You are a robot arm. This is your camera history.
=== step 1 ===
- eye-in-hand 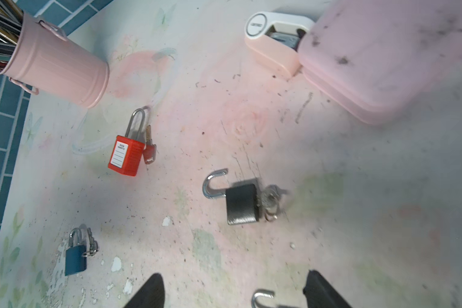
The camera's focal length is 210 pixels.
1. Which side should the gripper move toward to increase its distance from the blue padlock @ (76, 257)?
right
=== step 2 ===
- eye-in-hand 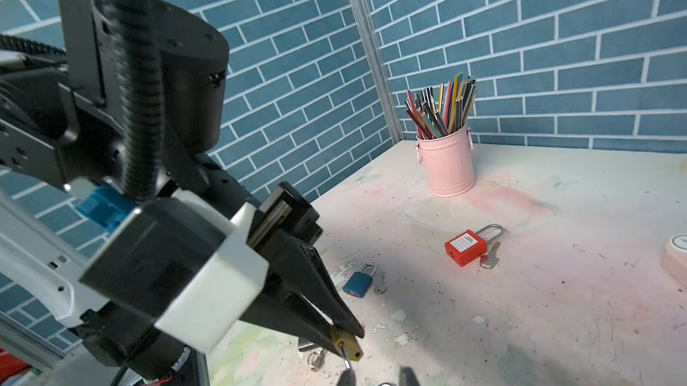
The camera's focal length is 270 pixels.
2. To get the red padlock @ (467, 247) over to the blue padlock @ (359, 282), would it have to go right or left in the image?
left
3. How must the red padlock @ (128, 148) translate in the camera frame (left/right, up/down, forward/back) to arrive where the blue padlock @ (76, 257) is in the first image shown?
0.092 m left, 0.146 m down, 0.030 m forward
